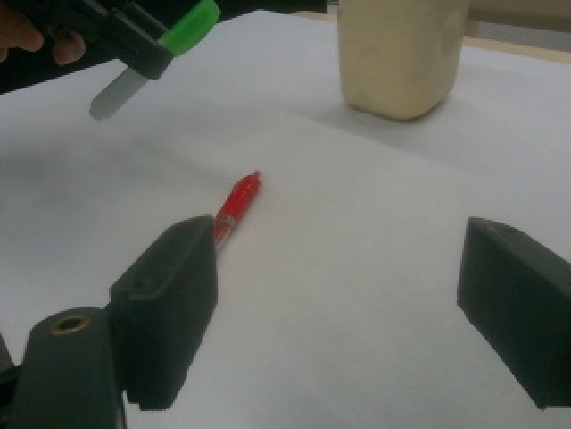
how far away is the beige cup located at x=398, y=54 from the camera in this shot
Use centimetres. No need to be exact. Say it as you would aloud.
Twenty-nine centimetres.
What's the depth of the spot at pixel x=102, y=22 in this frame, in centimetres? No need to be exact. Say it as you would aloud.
Twenty-three centimetres.
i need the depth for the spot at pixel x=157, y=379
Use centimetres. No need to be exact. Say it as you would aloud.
Seven centimetres.
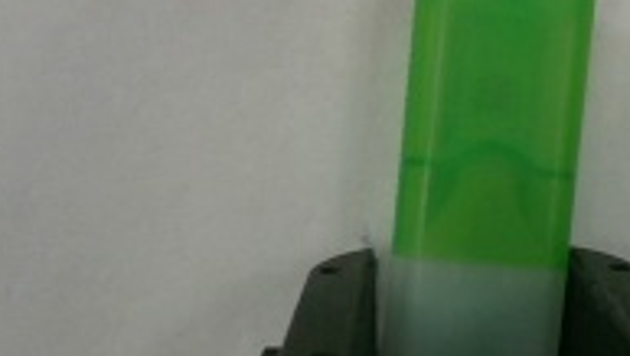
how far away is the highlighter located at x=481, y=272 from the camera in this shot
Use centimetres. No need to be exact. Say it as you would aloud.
Eight centimetres.
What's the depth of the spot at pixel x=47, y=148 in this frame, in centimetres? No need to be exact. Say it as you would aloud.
Twelve centimetres.
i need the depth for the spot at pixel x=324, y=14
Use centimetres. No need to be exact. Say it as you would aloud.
Eleven centimetres.
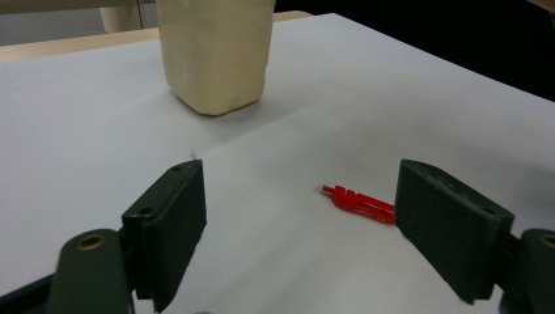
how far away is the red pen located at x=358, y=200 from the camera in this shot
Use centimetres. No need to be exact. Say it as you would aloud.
Twenty-two centimetres.
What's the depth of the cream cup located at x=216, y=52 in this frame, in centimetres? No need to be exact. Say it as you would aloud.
Twenty-three centimetres.
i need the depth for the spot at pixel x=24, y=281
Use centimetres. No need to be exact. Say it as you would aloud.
Fifteen centimetres.
